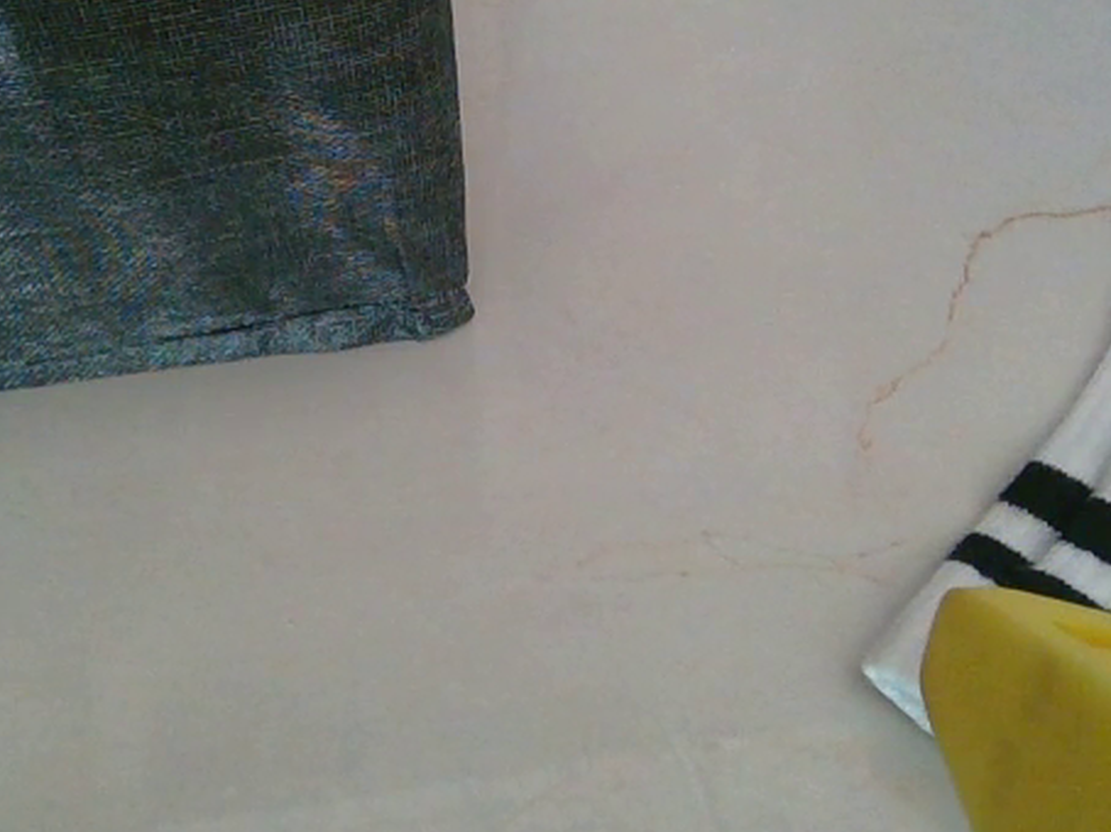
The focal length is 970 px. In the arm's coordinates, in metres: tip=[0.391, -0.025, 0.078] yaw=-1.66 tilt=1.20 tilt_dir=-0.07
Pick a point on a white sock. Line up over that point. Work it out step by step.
White sock: pixel (1043, 500)
Spot straight below the gripper: (467, 818)
Error right in the image ≈ 0.098 m
Error up in the image ≈ 0.044 m
Image right, in the arm's axes = (cos(yaw), sin(yaw)) = (cos(-1.66), sin(-1.66)) = (-0.089, -0.996)
Image up, in the arm's axes = (-sin(yaw), cos(yaw)) = (0.996, -0.089)
Move = error right × image right + error up × image up = 0.098 × (-0.089, -0.996) + 0.044 × (0.996, -0.089) = (0.035, -0.102) m
Target = tip + move = (0.391, -0.025) + (0.035, -0.102) = (0.426, -0.127) m
Distance to move = √(0.035² + (-0.102)²) = 0.108 m
Lined up before moving (within 0.02 m)? 0.108 ≥ 0.02, so no
